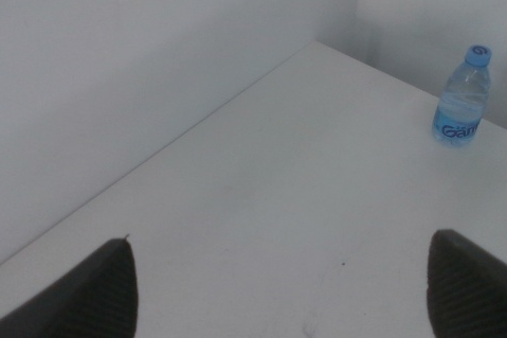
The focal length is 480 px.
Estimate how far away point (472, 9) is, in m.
0.850
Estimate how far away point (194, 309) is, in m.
0.597
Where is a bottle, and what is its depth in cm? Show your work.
Location: (463, 100)
Edges: (445, 89), (486, 102)
Span in the image = √((486 - 445)² + (102 - 89)²) = 43 px
Physical span ≈ 5.9 cm
Distance = focal length · physical span / span in the image = 480 · 5.9 / 43 = 65.9 cm
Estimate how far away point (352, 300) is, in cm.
59.3
